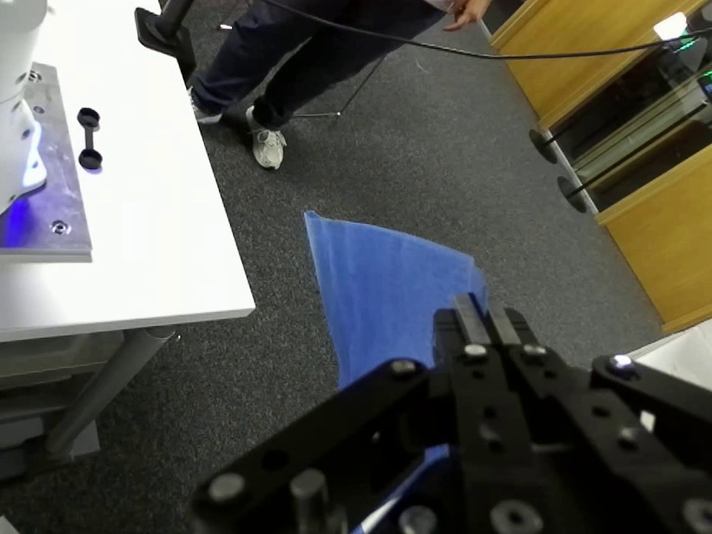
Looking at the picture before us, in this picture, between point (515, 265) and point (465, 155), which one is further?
point (465, 155)

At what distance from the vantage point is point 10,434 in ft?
3.258

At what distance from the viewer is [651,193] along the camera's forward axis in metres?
3.808

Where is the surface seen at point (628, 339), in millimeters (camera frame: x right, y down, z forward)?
(1774, 471, 3234)

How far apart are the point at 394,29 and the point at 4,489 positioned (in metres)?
1.379

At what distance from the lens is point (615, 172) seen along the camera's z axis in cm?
405.2

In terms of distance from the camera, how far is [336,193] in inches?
83.63

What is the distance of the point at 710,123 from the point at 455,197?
7.552ft

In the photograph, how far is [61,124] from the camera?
1.901 feet

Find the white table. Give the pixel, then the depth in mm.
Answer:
(145, 259), 572 mm

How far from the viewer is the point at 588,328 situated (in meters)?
2.937

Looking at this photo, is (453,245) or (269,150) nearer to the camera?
(269,150)

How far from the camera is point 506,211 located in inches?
120.73

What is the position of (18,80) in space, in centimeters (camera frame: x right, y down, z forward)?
(-25.0, -13.9, 38.8)

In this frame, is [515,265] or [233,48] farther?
[515,265]

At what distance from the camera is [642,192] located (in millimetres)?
3841

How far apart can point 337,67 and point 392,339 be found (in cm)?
151.3

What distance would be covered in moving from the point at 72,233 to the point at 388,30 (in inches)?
44.02
